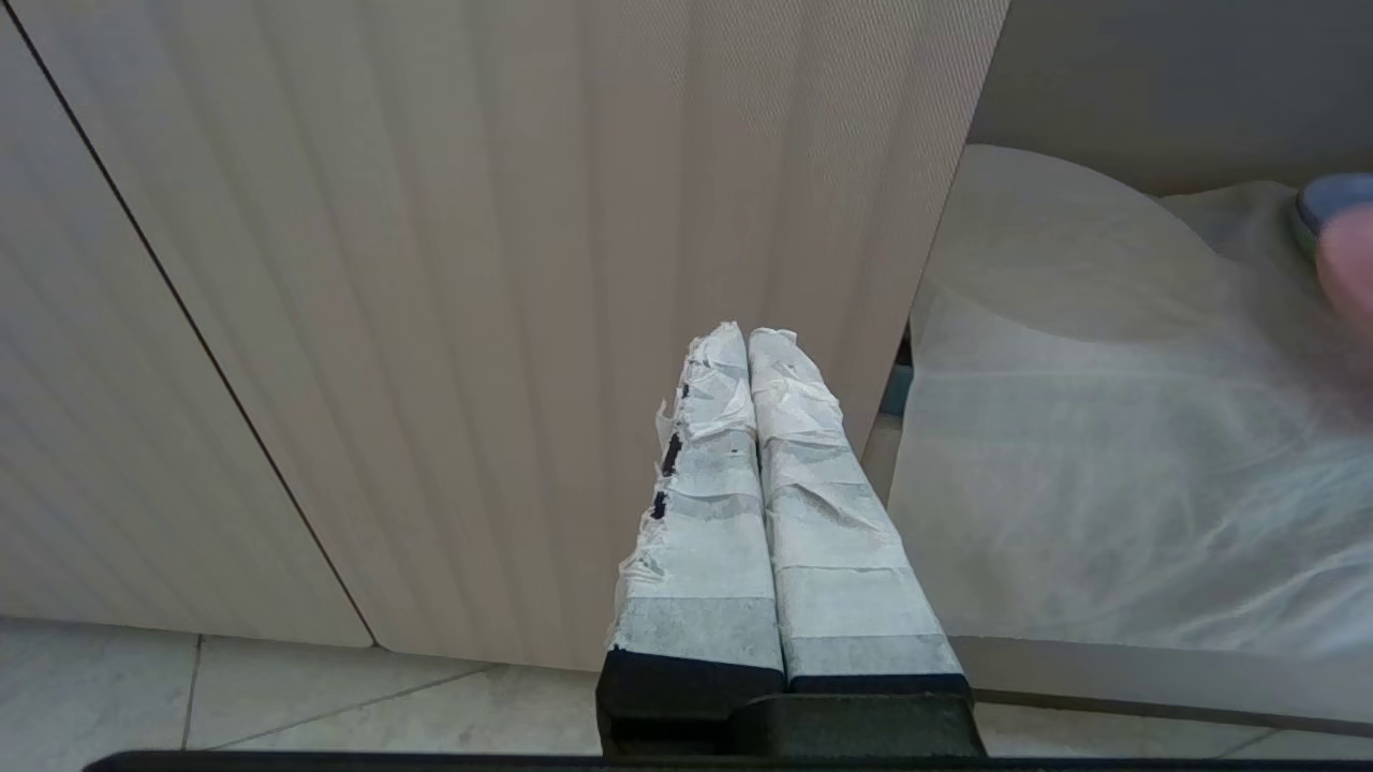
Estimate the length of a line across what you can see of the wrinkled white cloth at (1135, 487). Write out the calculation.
Physical span ≈ 35.9 cm
Endpoints: (1126, 643), (1153, 200)
Span in the image = √((1153 − 1126)² + (643 − 200)²) = 444 px
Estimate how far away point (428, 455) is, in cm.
46.5
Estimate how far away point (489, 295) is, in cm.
37.0
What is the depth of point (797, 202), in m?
0.323
